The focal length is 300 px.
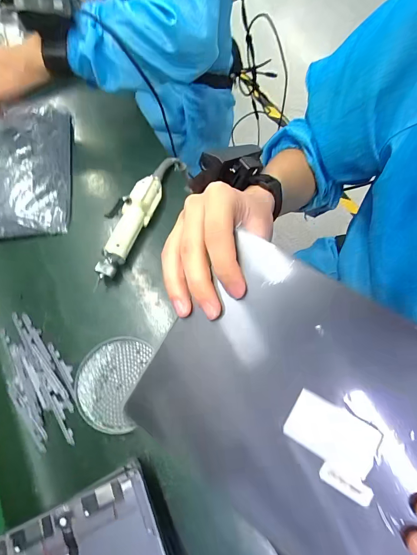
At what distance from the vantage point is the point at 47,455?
1.181ft

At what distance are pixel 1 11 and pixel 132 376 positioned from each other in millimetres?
778

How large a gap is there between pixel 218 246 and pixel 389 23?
0.247 m

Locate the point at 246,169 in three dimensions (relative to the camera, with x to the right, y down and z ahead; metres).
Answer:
(0.038, -0.109, 0.306)

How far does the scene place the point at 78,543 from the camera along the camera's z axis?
0.286m

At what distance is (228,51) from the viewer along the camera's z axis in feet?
2.487

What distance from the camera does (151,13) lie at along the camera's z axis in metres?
0.411

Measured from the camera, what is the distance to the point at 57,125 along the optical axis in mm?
545

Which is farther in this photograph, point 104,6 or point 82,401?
point 104,6

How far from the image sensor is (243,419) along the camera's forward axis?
0.539 metres

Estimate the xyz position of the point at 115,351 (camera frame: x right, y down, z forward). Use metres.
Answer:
(-0.124, 0.099, 0.398)

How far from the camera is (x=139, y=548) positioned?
0.284 metres

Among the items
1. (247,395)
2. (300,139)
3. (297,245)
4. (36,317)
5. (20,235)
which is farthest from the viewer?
(297,245)

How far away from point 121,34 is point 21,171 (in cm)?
25.0

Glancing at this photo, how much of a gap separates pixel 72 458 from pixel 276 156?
460 mm

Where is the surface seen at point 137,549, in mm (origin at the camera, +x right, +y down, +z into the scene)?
(-70, 267, 284)

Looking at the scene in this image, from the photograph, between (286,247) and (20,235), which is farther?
(286,247)

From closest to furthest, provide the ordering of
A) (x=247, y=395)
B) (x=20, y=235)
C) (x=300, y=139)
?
(x=300, y=139)
(x=20, y=235)
(x=247, y=395)

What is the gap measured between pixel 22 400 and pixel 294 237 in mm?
583

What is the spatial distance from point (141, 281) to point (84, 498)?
0.264m

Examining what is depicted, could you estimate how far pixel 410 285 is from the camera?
1.059 ft

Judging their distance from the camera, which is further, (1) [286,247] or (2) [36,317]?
(1) [286,247]

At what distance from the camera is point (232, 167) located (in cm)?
30.8
